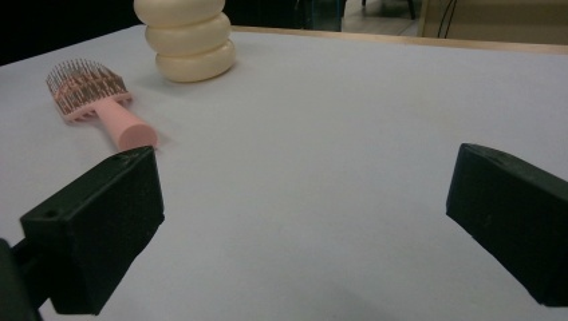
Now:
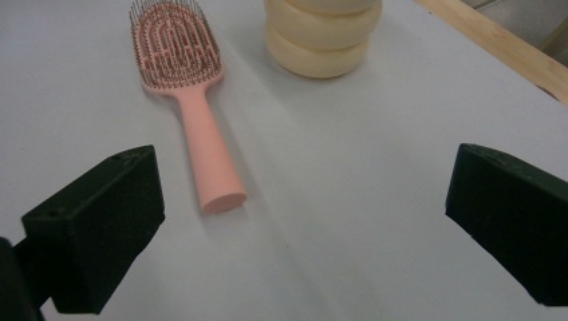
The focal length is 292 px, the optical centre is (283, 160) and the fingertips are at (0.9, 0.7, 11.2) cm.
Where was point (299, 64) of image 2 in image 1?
[187, 71]
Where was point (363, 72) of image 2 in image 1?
[240, 68]
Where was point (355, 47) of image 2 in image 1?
[223, 45]
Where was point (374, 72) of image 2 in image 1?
[249, 66]
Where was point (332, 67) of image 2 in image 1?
[212, 64]
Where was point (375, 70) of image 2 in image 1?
[249, 65]
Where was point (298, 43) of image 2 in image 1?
[179, 55]
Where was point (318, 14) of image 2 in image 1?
[183, 26]
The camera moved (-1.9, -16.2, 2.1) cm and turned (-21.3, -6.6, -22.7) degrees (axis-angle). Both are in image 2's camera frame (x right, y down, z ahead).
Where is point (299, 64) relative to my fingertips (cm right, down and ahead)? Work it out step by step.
Match in image 1: (187, 71)
Lens distortion: small
Corrected for the turn = (187, 71) rotated by (21.3, 6.6, 22.7) degrees = (279, -96)
Shift in y = -96 − 64 = -160 px
Pixels from centre = -96 − 160 = -256 px
Depth = (focal length × move down − pixels from centre × move ahead) / shift = (292 × (-16.2) − (-256) × 2.1) / (-160) = (-4730.4 − (-537.6)) / (-160) = -4192.8 / (-160) = 26.2 cm
Right of the camera = (x − centre x) × depth / focal length = (299 − 283) × 26.2 / 292 = 1.4 cm
Down from the camera = (y − centre y) × depth / focal length = (64 − 160) × 26.2 / 292 = -8.6 cm
Offset = (right, down, depth) − fingertips = (1.4, -8.6, 26.2) − (0.9, 0.7, 11.2) = (0.5, -9.3, 15.0) cm
If I closed now, would that point be between the fingertips? no
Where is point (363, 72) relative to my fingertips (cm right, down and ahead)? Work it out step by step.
Match in image 1: (240, 68)
Lens distortion: small
Corrected for the turn = (240, 68) rotated by (21.3, 6.6, 22.7) degrees = (340, -77)
Shift in y = -77 − 72 = -149 px
Pixels from centre = -77 − 160 = -237 px
Depth = (focal length × move down − pixels from centre × move ahead) / shift = (292 × (-16.2) − (-237) × 2.1) / (-149) = (-4730.4 − (-497.7)) / (-149) = -4232.7 / (-149) = 28.4 cm
Right of the camera = (x − centre x) × depth / focal length = (363 − 283) × 28.4 / 292 = 7.8 cm
Down from the camera = (y − centre y) × depth / focal length = (72 − 160) × 28.4 / 292 = -8.6 cm
Offset = (right, down, depth) − fingertips = (7.8, -8.6, 28.4) − (0.9, 0.7, 11.2) = (6.9, -9.3, 17.2) cm
If I closed now, would that point be between the fingertips? no
